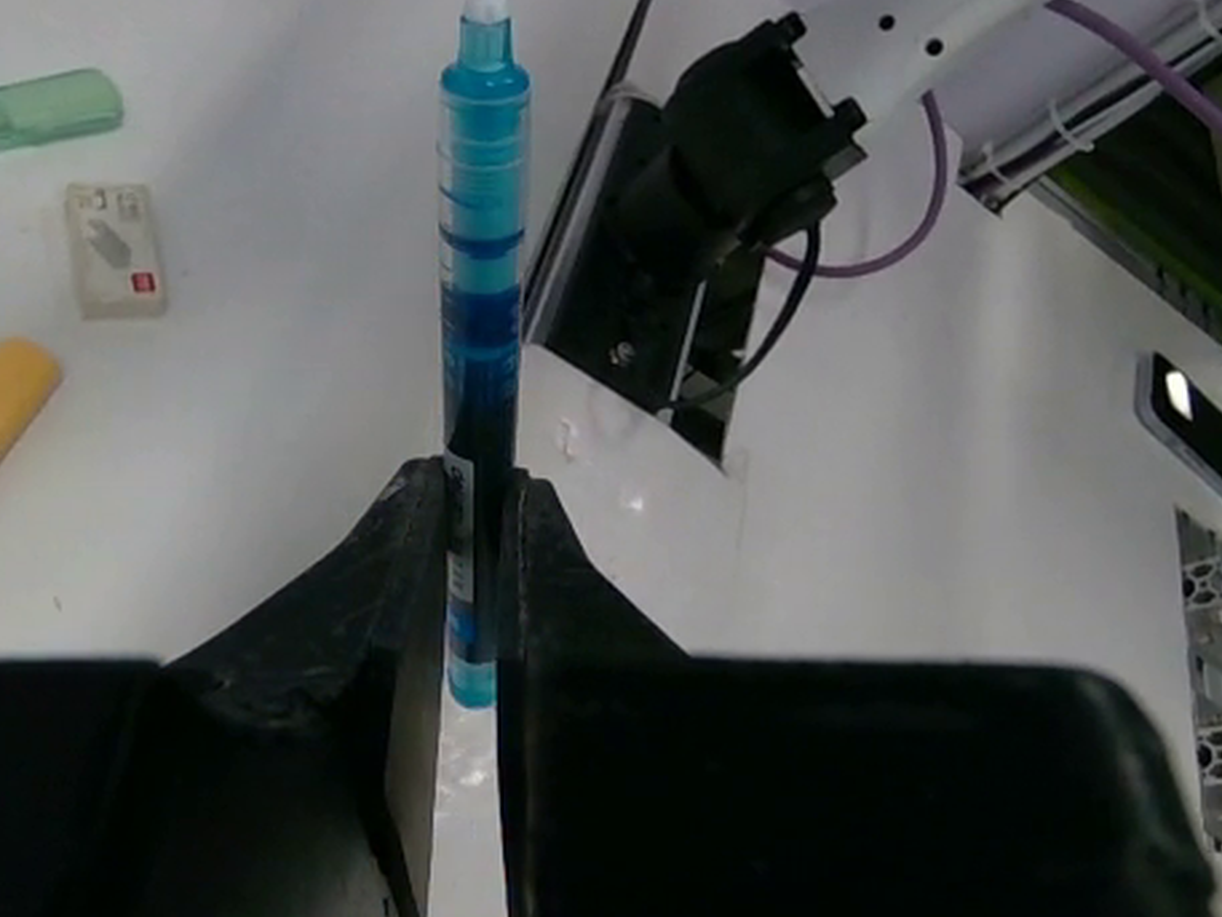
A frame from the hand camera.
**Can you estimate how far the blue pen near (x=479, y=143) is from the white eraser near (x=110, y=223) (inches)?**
14in

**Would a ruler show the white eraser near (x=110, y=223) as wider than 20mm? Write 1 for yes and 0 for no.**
1

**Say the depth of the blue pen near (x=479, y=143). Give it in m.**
0.10m

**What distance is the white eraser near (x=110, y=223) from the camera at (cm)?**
41cm

